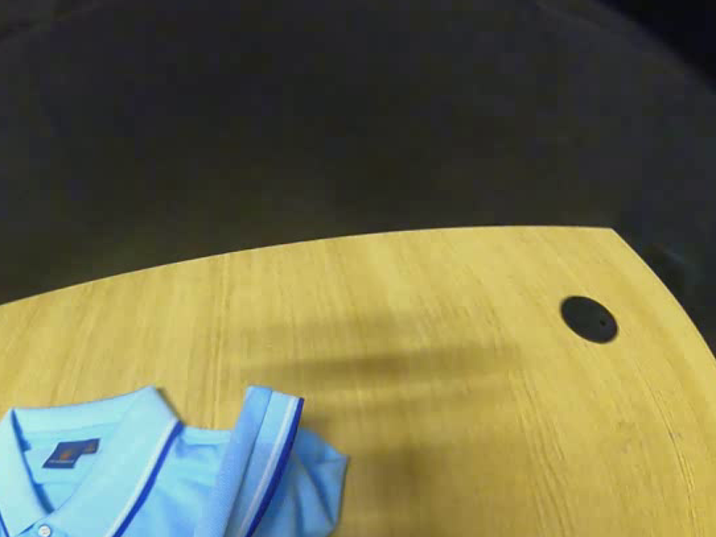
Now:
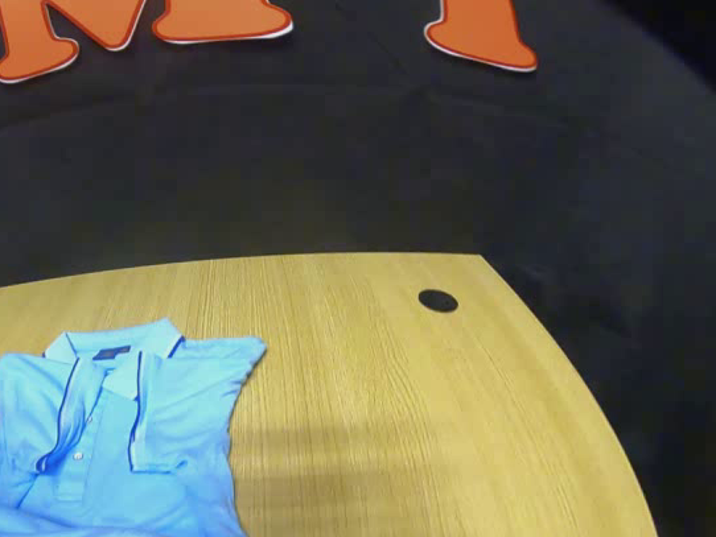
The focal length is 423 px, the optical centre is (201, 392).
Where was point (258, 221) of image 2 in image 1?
[292, 186]
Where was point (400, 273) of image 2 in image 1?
[522, 264]
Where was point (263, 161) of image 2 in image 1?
[284, 86]
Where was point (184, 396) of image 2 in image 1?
out of view
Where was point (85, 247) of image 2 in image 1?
[40, 255]
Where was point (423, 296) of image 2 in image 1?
[566, 309]
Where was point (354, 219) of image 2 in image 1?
[447, 176]
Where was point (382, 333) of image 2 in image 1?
[521, 398]
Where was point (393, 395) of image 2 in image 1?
out of view
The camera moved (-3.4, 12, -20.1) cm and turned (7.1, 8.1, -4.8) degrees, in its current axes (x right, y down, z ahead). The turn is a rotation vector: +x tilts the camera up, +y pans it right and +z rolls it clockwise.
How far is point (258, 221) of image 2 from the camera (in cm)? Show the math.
Match in image 1: (292, 186)
Lens distortion: too large to triangulate
Depth by eye ≈ 53.1 cm
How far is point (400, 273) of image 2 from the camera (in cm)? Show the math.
Match in image 1: (522, 264)
Lens distortion: too large to triangulate
Depth by eye ≈ 51.6 cm
